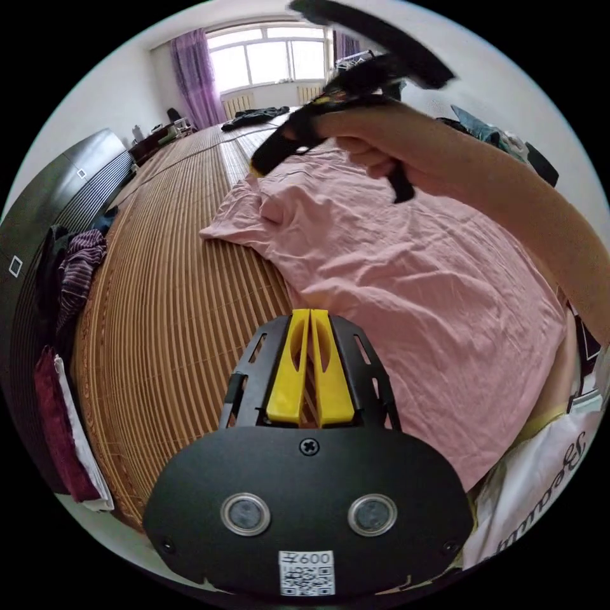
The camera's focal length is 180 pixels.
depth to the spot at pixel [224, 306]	255 mm
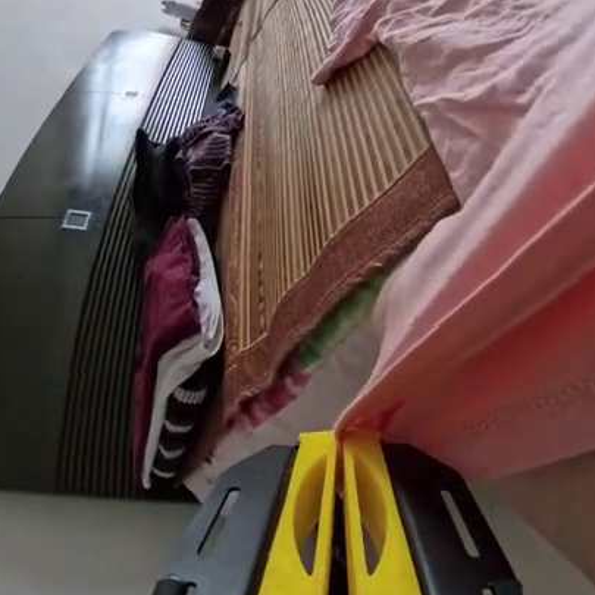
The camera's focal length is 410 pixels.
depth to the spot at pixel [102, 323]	1302 mm
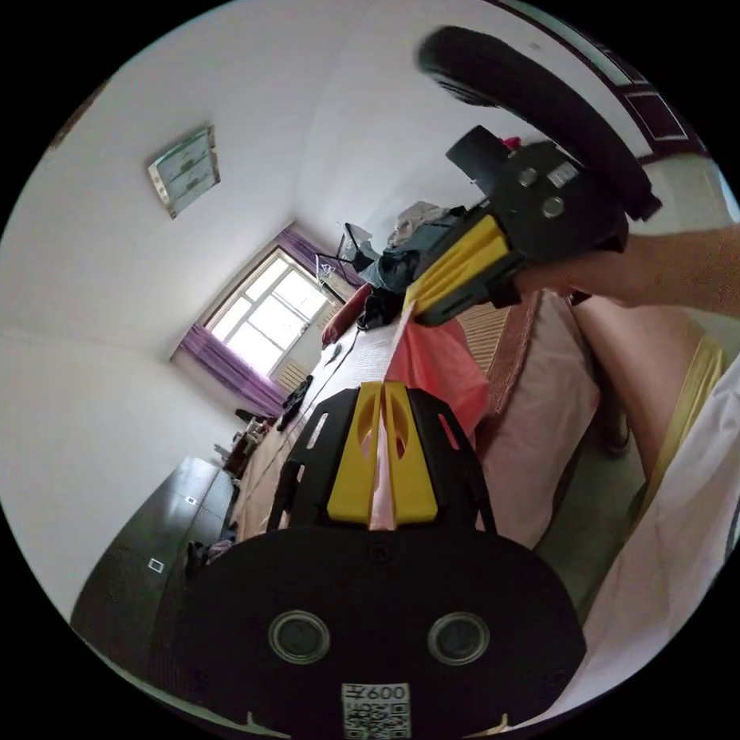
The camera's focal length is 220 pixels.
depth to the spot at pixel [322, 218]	4840 mm
